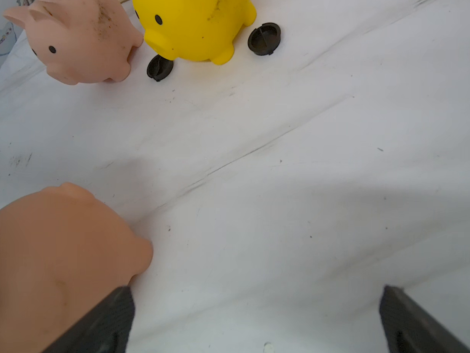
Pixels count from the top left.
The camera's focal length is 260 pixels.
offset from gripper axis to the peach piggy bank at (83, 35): 18.4 cm to the left, then 7.6 cm up
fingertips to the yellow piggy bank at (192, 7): 5.2 cm to the left, then 9.8 cm up, then 17.4 cm forward
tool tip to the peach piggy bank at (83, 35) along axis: 23.3 cm
